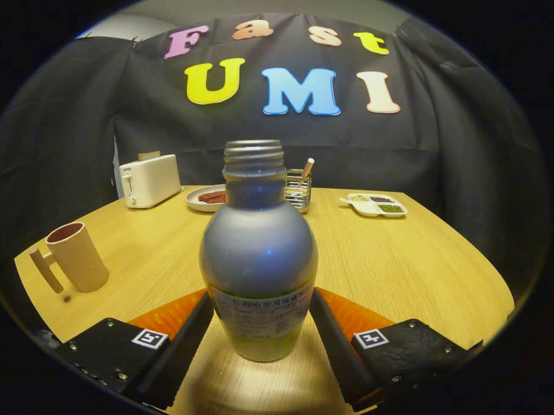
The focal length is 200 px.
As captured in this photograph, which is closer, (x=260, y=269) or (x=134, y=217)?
(x=260, y=269)

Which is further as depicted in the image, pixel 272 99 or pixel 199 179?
pixel 199 179

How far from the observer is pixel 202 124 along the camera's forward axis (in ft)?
2.54

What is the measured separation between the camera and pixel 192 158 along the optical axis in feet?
2.74

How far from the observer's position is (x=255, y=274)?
84 mm

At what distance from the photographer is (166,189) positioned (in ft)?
2.02

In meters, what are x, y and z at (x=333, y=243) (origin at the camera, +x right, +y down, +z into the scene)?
(0.102, 0.073, 0.339)

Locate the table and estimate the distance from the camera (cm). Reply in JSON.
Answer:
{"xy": [386, 261], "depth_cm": 27.4}

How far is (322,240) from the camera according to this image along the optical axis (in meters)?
0.35

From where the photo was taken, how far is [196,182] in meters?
0.87

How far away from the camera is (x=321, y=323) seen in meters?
0.11

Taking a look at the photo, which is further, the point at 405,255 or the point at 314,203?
the point at 314,203

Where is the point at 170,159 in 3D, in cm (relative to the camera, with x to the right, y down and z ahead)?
(-38.6, -20.9, 62.8)

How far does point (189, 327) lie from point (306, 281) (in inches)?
2.93

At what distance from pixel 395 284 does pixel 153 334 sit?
288 mm

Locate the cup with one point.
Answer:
(78, 256)

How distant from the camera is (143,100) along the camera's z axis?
73.5 centimetres

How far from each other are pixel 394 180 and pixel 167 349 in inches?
33.26

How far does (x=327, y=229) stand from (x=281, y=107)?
616mm
